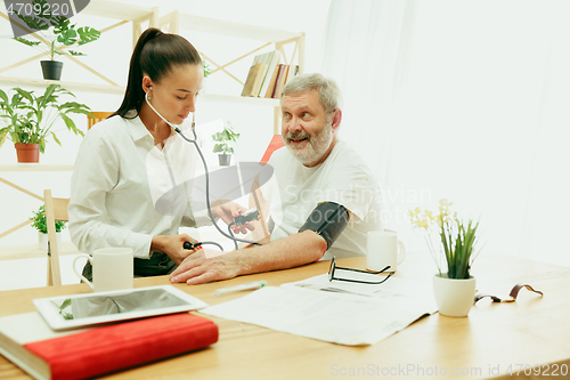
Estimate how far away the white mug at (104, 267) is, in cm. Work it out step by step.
Opposite edges: (73, 269), (133, 269)
Real size ~ 12.5 cm
Size in pixels = 133 - 73 = 60 px
Focal length ~ 460 px
Depth = focal length * real size / size in pixels = 460 * 12.5 / 60 = 95.8 cm
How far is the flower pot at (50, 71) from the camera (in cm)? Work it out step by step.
Opposite edges: (40, 66), (62, 66)
Real size ~ 11.2 cm
Size in pixels = 62 - 40 = 22 px
Depth = focal length * real size / size in pixels = 460 * 11.2 / 22 = 234.2 cm
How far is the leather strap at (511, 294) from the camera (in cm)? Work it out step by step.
Opposite edges: (474, 303), (539, 290)
Real size ~ 14.2 cm
Size in pixels = sqrt((539 - 474)**2 + (303 - 290)**2) = 66 px
Depth = focal length * real size / size in pixels = 460 * 14.2 / 66 = 99.0 cm
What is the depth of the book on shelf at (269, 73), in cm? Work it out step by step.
Opposite edges: (277, 50), (258, 96)
Real size ~ 32.1 cm
Size in pixels = sqrt((277 - 258)**2 + (96 - 50)**2) = 50 px
Depth = focal length * real size / size in pixels = 460 * 32.1 / 50 = 295.3 cm
